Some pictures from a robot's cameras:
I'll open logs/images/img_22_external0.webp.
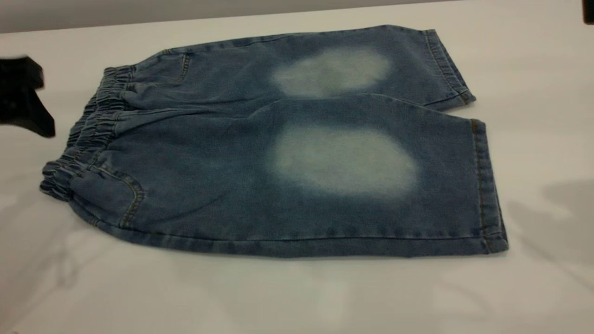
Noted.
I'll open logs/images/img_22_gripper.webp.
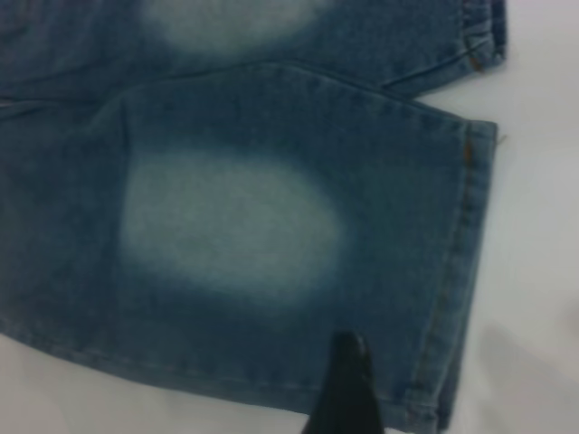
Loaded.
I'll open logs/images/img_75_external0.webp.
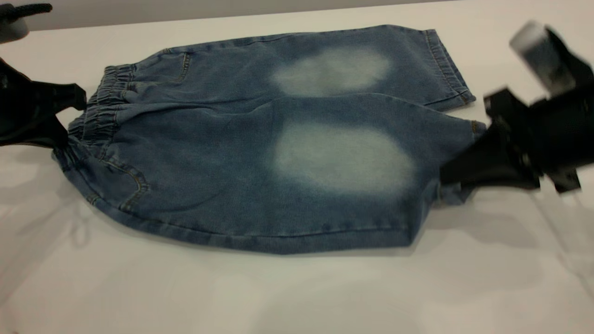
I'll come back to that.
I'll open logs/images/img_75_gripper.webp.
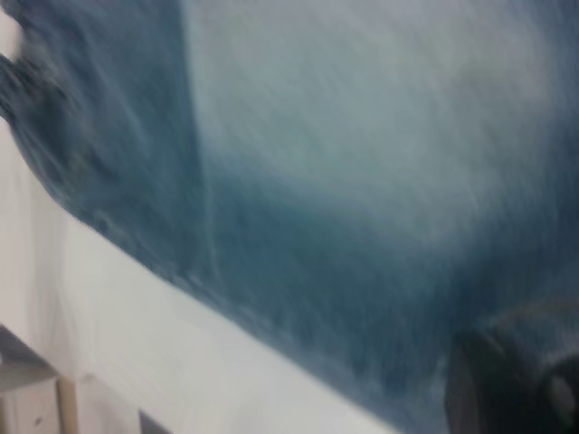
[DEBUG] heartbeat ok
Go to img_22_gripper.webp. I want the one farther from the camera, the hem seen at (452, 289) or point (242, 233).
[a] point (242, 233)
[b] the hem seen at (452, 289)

a

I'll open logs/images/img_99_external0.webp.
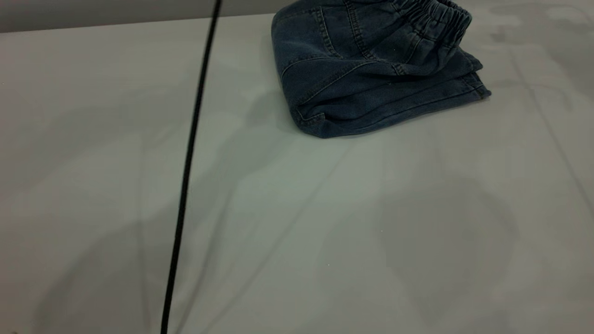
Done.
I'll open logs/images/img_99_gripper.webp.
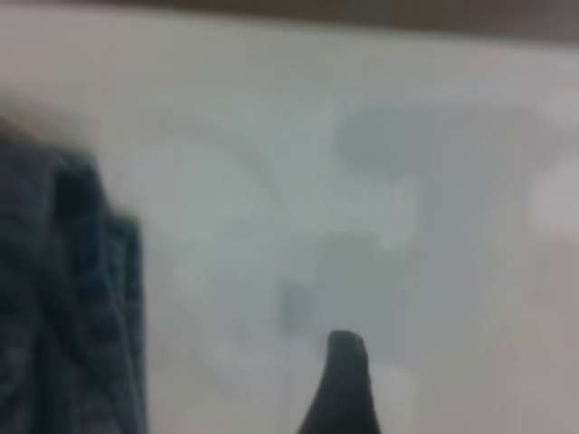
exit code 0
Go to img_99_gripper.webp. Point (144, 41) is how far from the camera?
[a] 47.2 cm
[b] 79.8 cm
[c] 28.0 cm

c

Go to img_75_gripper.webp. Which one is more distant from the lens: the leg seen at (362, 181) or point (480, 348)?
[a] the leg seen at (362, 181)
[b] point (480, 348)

a

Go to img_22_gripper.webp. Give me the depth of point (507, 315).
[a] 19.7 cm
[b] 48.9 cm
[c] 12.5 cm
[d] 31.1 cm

d

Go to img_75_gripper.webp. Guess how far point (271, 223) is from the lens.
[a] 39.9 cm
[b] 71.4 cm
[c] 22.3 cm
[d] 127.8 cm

c

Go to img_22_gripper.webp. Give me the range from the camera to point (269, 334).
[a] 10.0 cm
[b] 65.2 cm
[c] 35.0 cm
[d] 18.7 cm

c

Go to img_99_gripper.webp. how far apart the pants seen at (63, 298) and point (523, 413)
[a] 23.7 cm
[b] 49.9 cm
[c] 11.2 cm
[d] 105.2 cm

a

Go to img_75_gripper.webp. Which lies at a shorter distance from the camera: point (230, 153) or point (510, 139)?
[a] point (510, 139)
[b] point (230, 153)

a

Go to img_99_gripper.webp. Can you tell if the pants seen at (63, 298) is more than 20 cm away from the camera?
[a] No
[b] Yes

b

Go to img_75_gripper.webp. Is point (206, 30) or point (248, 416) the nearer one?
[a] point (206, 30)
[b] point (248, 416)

a

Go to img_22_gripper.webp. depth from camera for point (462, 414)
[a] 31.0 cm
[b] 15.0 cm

a

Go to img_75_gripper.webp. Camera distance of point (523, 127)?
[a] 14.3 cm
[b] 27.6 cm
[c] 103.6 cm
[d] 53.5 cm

a

